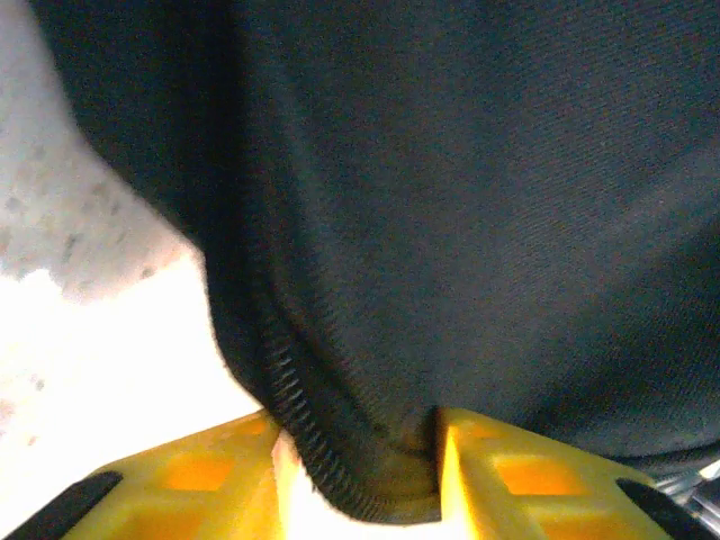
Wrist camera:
Q1. Between pixel (212, 275) and pixel (452, 308), which is nearer the lens?
A1. pixel (212, 275)

Q2. Between pixel (347, 168) and pixel (505, 203), which is nearer the lens?
A2. pixel (347, 168)

Q3. Between pixel (105, 62) and pixel (140, 314), which is nearer the lens?
A3. pixel (105, 62)

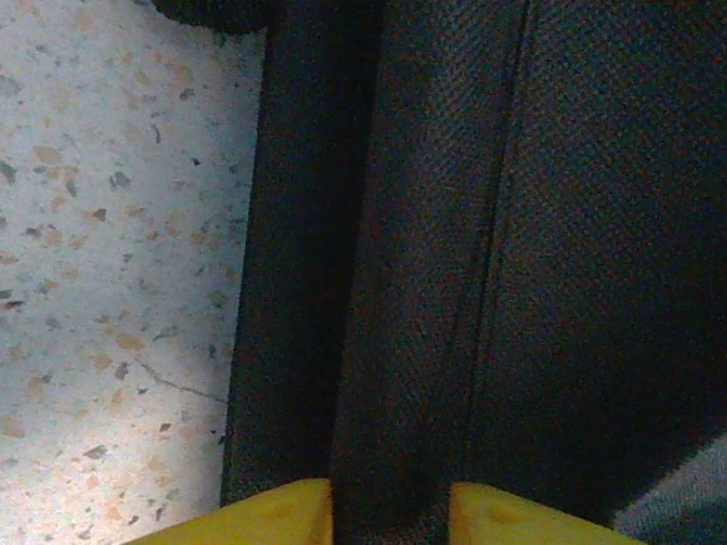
Q4. Between pixel (192, 227) and pixel (318, 527), which is nearer the lens?
A4. pixel (318, 527)

Q5. Between pixel (173, 205) and pixel (689, 46), which is nearer the lens?
A5. pixel (689, 46)

